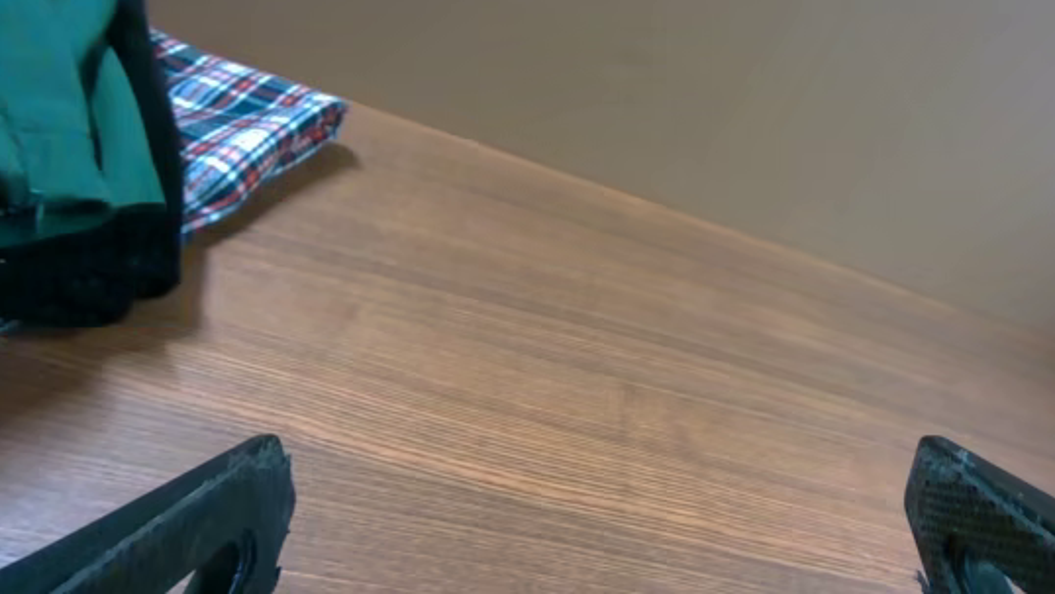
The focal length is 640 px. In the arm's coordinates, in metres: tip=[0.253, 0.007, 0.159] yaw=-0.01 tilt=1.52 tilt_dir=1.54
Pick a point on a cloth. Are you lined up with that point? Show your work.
Cloth: at (79, 163)
Where the gripper would land if lowered vertically: below the picture
Error right in the picture ≈ -0.191 m
Error up in the picture ≈ 0.171 m
Picture right, in the arm's axes = (cos(yaw), sin(yaw)) = (cos(-0.01), sin(-0.01)) = (1.000, -0.010)
Picture up, in the arm's axes = (-sin(yaw), cos(yaw)) = (0.010, 1.000)
Move = error right × picture right + error up × picture up = -0.191 × (1.000, -0.010) + 0.171 × (0.010, 1.000) = (-0.189, 0.173) m
Target = tip + move = (0.253, 0.007) + (-0.189, 0.173) = (0.064, 0.180) m
Distance to move = √((-0.189)² + 0.173²) = 0.256 m
Lined up (within 0.02 m)? 0.256 ≥ 0.02, so no
